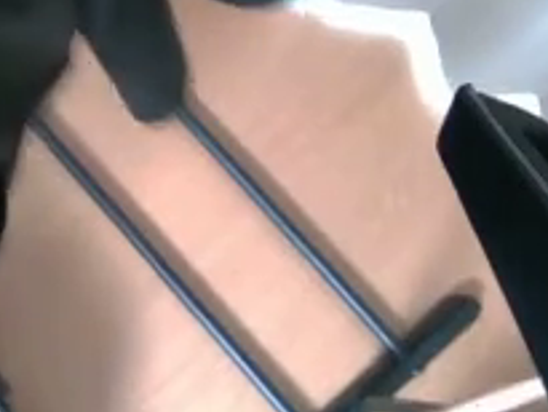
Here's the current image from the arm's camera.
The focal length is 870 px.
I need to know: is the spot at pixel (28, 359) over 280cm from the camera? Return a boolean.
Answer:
false
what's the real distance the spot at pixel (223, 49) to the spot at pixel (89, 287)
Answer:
From the spot at pixel (223, 49) to the spot at pixel (89, 287) it is 38cm.
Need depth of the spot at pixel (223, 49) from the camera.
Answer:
The spot at pixel (223, 49) lies at roughly 124cm from the camera.
